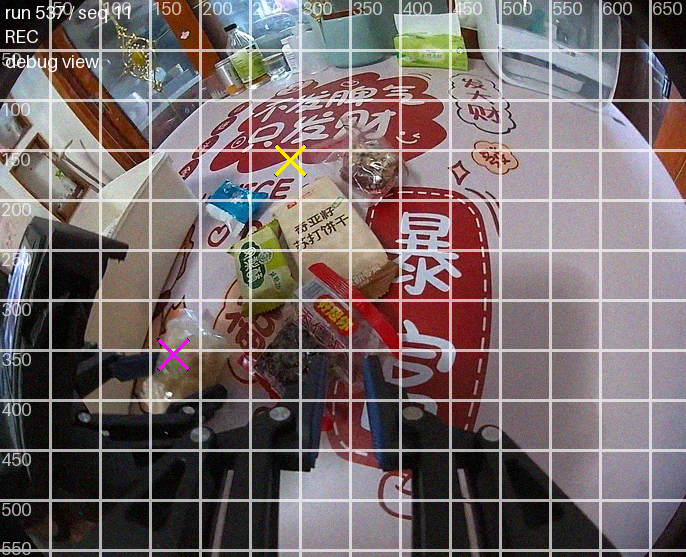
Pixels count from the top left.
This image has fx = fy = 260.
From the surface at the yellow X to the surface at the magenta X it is 23.1 cm.
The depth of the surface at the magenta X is 15.3 cm.
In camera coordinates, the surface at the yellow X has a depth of 26.3 cm.
